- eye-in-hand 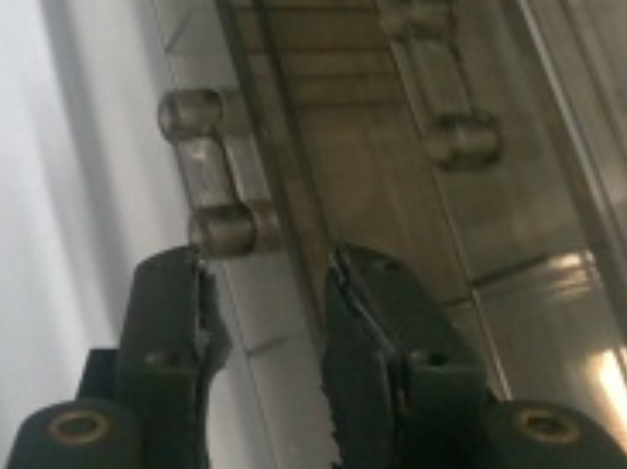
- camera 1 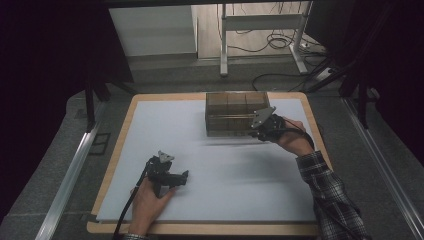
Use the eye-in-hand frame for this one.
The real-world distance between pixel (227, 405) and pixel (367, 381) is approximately 4.3 inches.
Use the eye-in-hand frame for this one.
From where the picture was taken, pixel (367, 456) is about 3.4 inches away.
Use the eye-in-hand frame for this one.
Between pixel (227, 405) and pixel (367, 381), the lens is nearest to pixel (367, 381).
